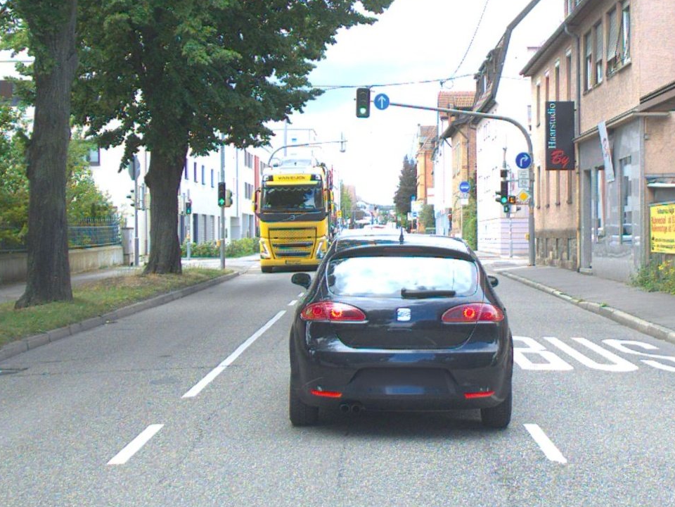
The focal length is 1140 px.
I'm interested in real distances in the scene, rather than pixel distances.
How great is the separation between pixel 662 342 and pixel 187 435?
9036 mm

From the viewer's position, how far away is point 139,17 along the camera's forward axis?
26004 mm

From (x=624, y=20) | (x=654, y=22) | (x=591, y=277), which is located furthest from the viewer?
(x=591, y=277)

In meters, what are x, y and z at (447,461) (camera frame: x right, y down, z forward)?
(0.74, 1.33, 7.63)

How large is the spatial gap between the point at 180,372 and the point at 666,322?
8123mm

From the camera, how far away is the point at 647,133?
26.2 metres

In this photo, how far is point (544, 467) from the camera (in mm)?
7317

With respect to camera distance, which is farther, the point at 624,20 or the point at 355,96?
the point at 355,96

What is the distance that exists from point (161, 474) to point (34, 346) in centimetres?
911

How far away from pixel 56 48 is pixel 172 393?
11.6 metres

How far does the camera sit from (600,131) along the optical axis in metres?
30.1

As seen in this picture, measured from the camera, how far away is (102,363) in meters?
13.9

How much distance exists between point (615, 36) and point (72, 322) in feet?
56.5

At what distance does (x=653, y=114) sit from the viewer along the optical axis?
26.0 m

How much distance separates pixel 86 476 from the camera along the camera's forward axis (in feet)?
24.3

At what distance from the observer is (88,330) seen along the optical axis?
18840mm

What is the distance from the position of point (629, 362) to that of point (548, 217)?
2822 centimetres

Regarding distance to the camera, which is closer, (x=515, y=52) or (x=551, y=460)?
(x=551, y=460)

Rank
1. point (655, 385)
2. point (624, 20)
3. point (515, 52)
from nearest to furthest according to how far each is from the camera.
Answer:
point (655, 385) → point (624, 20) → point (515, 52)

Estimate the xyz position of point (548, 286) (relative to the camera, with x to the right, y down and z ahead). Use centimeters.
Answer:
(527, 80, 2811)

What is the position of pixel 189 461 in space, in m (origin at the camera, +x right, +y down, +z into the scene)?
(-0.98, 1.32, 7.67)

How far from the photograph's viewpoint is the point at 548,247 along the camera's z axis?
41.0 m

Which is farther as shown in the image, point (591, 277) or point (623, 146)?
point (591, 277)
